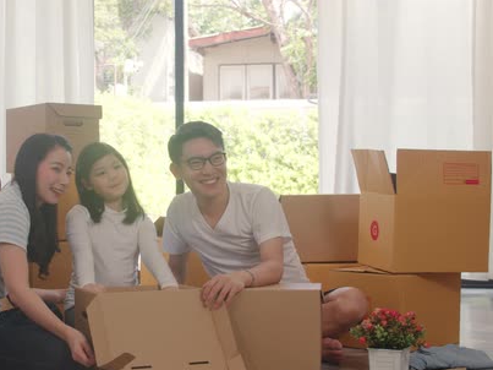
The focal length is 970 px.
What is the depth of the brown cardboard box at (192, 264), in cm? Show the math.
Opposite edges: (139, 274), (208, 274)
Actual size: about 24.3 cm
Apparent size = 208 - 139 = 69 px
Depth = focal length * actual size / apparent size = 970 * 24.3 / 69 = 341.6 cm
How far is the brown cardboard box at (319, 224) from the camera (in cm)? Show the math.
Opposite edges: (279, 200), (359, 200)
Actual size: about 28.7 cm
Apparent size = 359 - 279 = 80 px
Depth = focal length * actual size / apparent size = 970 * 28.7 / 80 = 348.0 cm
